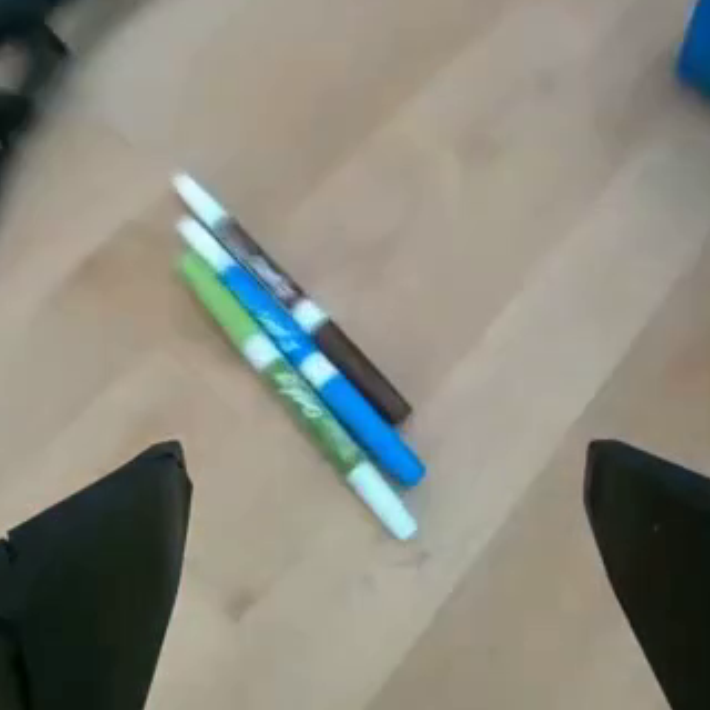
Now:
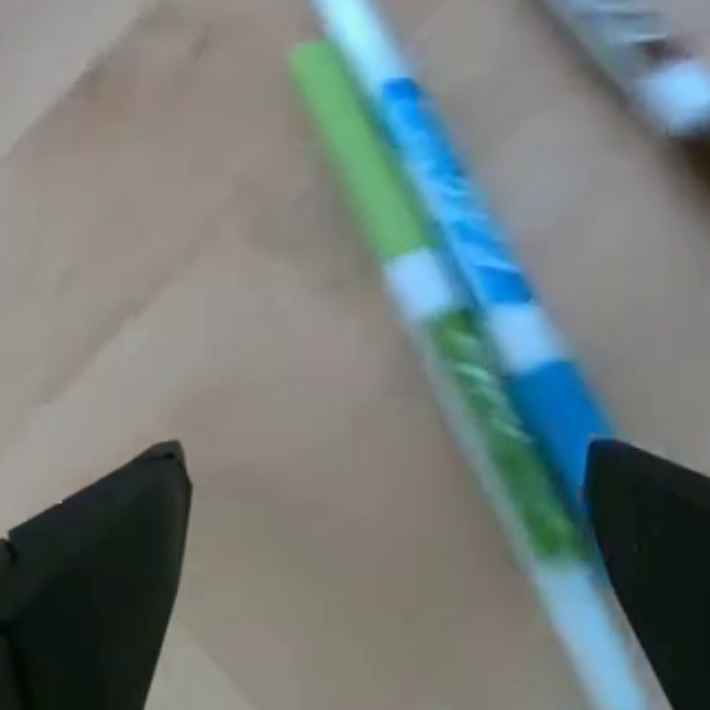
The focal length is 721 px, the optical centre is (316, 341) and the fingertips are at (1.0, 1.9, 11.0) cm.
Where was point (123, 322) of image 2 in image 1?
[106, 386]
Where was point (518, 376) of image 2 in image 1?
[317, 387]
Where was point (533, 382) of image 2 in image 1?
[325, 389]
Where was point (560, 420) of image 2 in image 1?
[341, 403]
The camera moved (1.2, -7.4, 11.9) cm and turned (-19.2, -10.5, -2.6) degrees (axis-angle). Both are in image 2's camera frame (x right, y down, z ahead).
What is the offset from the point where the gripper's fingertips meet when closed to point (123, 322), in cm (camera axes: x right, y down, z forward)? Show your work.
In image 1: (106, 386)
Lens distortion: small
With the camera's turn undone = (106, 386) rotated by (19.2, 10.5, 2.6) degrees = (243, 135)
Shift in y = 135 - 322 = -187 px
Pixels from centre = 135 - 341 = -206 px
Depth = (focal length × move down - pixels from centre × move ahead) / shift = (721 × (-7.4) - (-206) × 11.9) / (-187) = (-5335.4 - (-2451.4)) / (-187) = -2884 / (-187) = 15.4 cm
Right of the camera = (x - centre x) × depth / focal length = (123 - 316) × 15.4 / 721 = -4.1 cm
Down from the camera = (y - centre y) × depth / focal length = (322 - 341) × 15.4 / 721 = -0.4 cm
Offset = (right, down, depth) - fingertips = (-4.1, -0.4, 15.4) - (1.0, 1.9, 11.0) = (-5.1, -2.3, 4.4) cm
Between the fingers? no
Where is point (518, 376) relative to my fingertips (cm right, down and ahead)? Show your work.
In image 1: (317, 387)
Lens distortion: small
With the camera's turn undone = (317, 387) rotated by (19.2, 10.5, 2.6) degrees = (458, 142)
Shift in y = 142 - 376 = -234 px
Pixels from centre = 142 - 341 = -199 px
Depth = (focal length × move down - pixels from centre × move ahead) / shift = (721 × (-7.4) - (-199) × 11.9) / (-234) = (-5335.4 - (-2368.1)) / (-234) = -2967.3 / (-234) = 12.7 cm
Right of the camera = (x - centre x) × depth / focal length = (518 - 316) × 12.7 / 721 = 3.6 cm
Down from the camera = (y - centre y) × depth / focal length = (376 - 341) × 12.7 / 721 = 0.6 cm
Offset = (right, down, depth) - fingertips = (3.6, 0.6, 12.7) - (1.0, 1.9, 11.0) = (2.6, -1.3, 1.7) cm
Between the fingers? no
